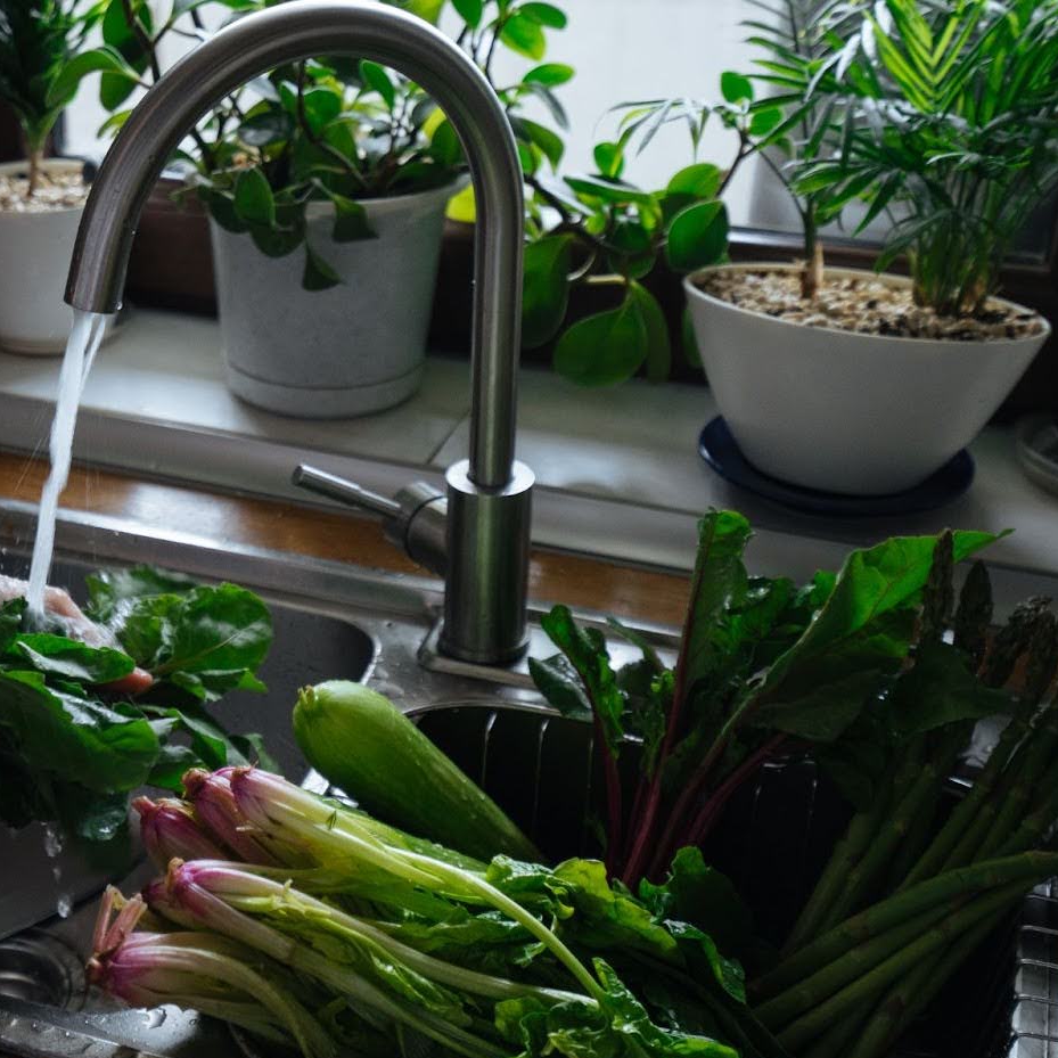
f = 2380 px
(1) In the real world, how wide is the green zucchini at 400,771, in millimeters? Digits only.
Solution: 42
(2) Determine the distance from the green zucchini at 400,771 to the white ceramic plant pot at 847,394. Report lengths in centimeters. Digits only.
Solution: 31.2
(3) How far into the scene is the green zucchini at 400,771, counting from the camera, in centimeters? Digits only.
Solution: 104.1
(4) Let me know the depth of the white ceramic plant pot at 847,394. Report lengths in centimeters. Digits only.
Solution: 116.4
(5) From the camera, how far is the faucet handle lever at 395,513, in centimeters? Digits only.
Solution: 116.2
